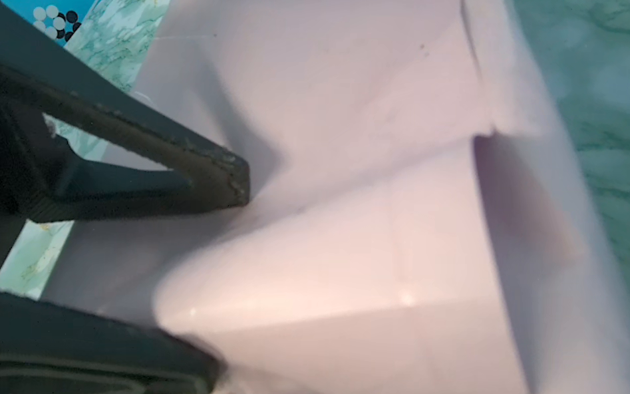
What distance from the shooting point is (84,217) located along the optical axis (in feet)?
0.415

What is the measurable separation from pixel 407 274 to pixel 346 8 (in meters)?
0.079

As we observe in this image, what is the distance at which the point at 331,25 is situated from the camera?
0.120 metres

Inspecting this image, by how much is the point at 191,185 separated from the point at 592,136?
12.9cm

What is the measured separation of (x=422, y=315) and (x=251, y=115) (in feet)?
0.247

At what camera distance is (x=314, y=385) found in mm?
78

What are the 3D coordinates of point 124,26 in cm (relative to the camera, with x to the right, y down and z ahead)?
(-21.0, -17.8, 45.7)

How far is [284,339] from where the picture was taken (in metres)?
0.074

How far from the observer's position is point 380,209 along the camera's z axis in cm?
7.0

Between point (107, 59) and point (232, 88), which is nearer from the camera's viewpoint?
point (232, 88)

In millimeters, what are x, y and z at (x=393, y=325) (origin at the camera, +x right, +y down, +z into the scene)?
(10, 17, 67)

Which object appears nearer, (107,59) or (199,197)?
(199,197)

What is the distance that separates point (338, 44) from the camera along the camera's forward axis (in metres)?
0.117

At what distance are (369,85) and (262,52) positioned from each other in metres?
0.039

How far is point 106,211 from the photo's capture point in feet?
0.405

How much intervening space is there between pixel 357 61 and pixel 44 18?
0.665m

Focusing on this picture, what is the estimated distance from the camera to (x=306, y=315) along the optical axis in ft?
0.231

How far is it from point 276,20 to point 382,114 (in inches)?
2.03

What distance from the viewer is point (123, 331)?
0.072 metres

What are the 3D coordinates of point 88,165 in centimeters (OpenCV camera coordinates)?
(-6.9, -0.9, 12.7)
